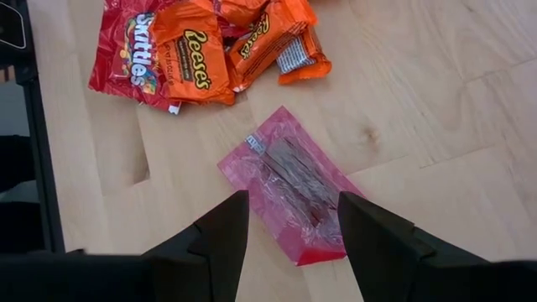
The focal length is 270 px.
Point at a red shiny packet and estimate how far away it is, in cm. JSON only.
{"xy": [127, 75], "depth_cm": 21.1}
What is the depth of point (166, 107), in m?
0.214
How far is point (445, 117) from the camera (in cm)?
18.0
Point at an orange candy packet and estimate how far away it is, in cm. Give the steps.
Location: (288, 16)
Endpoints: (253, 27), (279, 54)
Apparent size = sqrt((279 - 253)^2 + (54 - 27)^2) = 37 px
Physical size ≈ 2.5 cm
Depth = focal length * physical size / apparent size = 270 * 2.5 / 37 = 18.2 cm
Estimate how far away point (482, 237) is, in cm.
16.9
